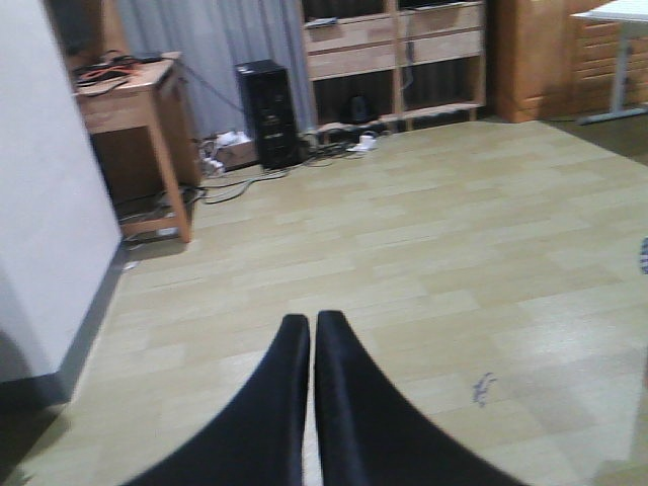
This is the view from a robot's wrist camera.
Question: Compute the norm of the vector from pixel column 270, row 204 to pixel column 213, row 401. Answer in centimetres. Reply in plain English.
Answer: The Euclidean distance from pixel column 270, row 204 to pixel column 213, row 401 measures 136.6 centimetres.

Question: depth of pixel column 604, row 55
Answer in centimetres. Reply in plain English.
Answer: In camera coordinates, pixel column 604, row 55 has a depth of 326.0 centimetres.

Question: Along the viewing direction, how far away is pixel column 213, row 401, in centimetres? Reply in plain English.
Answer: Along the camera's viewing axis, pixel column 213, row 401 is 138.7 centimetres out.

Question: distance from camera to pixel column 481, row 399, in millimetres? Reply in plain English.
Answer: The camera is separated from pixel column 481, row 399 by 1276 millimetres.

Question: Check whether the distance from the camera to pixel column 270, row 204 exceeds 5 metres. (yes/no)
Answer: no

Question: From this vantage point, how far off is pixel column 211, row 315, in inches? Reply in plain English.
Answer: The camera is separated from pixel column 211, row 315 by 69.3 inches.

